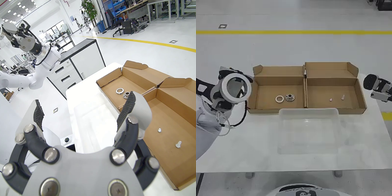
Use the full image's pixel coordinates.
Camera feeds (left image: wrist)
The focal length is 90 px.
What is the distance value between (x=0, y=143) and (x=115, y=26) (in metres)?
4.669

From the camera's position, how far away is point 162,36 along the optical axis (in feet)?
7.351

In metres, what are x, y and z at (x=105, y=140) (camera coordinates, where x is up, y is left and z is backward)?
(-0.205, -0.030, -0.440)

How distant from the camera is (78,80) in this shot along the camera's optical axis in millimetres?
1140

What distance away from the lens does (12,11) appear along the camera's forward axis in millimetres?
3524

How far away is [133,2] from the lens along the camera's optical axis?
9.722ft

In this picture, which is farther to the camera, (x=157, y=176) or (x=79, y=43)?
(x=79, y=43)

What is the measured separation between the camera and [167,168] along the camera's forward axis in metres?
0.305

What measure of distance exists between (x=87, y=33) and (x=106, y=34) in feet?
4.844

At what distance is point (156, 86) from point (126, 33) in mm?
3677

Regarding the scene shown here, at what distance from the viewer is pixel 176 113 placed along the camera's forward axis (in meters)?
0.416

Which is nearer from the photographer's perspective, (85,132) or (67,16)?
(85,132)

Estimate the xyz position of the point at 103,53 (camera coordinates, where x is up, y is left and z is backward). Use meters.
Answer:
(1.443, -0.147, -2.879)

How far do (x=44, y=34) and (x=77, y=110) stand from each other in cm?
622.2

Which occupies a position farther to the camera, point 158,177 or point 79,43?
point 79,43

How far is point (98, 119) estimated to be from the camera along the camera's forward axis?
529 millimetres

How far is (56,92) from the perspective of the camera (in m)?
2.272
